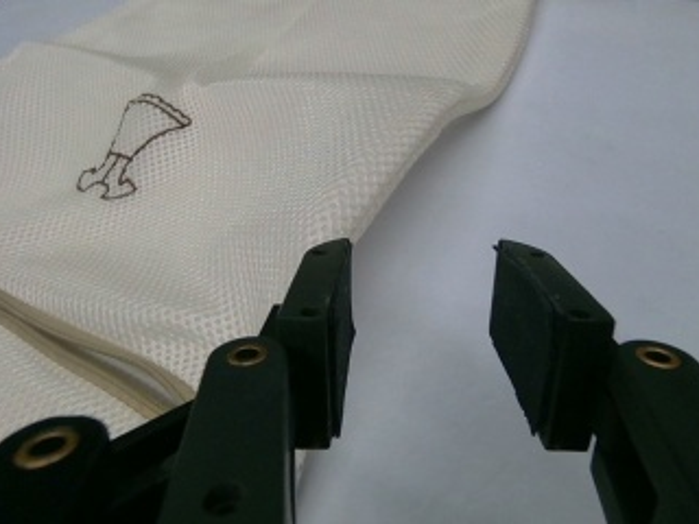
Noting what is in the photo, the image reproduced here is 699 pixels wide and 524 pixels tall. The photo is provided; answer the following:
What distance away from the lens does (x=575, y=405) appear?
0.249ft

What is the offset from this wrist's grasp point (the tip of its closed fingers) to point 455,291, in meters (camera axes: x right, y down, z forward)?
(0.029, 0.004, 0.090)

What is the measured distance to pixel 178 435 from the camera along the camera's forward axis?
0.071 metres

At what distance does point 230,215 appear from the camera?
247 millimetres

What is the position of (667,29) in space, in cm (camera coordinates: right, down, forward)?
(20.4, -15.0, 29.0)

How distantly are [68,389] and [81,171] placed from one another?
15.2cm

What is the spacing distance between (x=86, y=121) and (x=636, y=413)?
13.65 inches

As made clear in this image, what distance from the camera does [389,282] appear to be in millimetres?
210

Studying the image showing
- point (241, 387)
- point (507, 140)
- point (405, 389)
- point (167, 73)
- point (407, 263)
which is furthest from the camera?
point (167, 73)

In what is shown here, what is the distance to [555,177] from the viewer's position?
0.231 metres

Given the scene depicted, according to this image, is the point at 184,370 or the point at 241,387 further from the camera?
the point at 184,370

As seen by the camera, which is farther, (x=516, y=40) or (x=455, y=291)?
(x=516, y=40)

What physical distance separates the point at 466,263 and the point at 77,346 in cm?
17.4

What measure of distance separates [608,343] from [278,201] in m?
0.174

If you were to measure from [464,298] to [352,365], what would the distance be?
0.180 ft

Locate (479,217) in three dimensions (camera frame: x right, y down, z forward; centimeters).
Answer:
(6.3, -2.2, 22.4)

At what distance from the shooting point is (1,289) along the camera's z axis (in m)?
0.242

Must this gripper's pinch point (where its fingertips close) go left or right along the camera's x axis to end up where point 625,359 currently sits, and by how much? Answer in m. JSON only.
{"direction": "right", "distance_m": 0.025}

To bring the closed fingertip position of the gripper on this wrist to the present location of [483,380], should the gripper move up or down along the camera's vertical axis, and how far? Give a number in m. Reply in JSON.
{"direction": "down", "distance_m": 0.036}

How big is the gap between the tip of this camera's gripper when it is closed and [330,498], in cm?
8.8

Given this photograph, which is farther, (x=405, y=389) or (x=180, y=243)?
(x=180, y=243)

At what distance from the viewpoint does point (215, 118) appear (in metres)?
0.288

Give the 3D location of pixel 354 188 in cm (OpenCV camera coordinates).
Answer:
(0.3, -3.0, 19.7)

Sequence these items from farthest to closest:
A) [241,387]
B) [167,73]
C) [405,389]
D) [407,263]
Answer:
[167,73] → [407,263] → [405,389] → [241,387]

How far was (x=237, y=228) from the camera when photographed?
0.777ft

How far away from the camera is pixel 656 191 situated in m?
0.213

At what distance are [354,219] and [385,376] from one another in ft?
0.207
